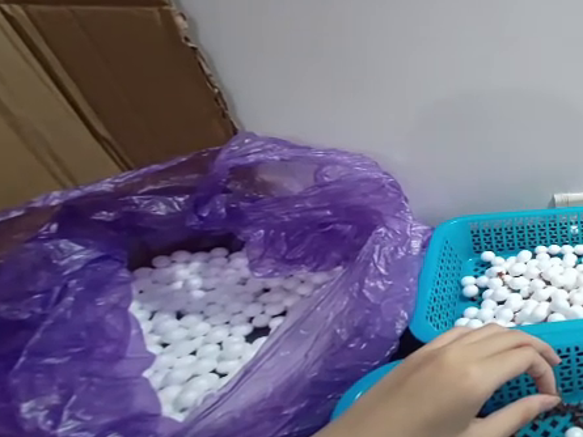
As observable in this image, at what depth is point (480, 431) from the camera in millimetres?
233

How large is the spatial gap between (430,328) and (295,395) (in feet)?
0.33

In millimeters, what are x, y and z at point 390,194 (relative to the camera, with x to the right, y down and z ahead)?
(64, -21, 367)

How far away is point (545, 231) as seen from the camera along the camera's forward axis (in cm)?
43.9

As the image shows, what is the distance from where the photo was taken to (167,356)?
48.7 centimetres

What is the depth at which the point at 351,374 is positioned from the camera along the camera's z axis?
0.32 meters

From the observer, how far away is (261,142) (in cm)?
47.1

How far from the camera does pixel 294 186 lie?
52.4 centimetres

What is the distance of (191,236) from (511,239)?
31.6cm

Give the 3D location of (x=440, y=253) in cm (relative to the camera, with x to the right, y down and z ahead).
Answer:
(12.5, 5.4, 44.0)

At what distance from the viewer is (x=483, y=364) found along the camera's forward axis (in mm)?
232

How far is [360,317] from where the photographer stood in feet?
1.04

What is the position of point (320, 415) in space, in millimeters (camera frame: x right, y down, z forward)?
(19, 161, 325)

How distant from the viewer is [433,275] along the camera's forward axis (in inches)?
15.99
